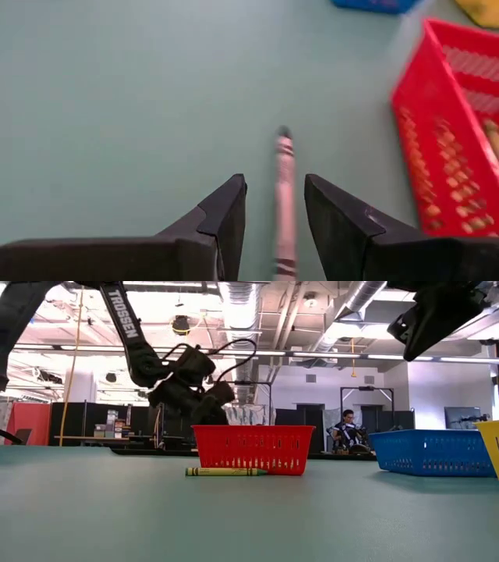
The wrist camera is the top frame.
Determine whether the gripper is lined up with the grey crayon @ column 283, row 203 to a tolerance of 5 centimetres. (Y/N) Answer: Y.
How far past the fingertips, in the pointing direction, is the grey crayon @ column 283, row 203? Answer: Around 3.6 centimetres to go.
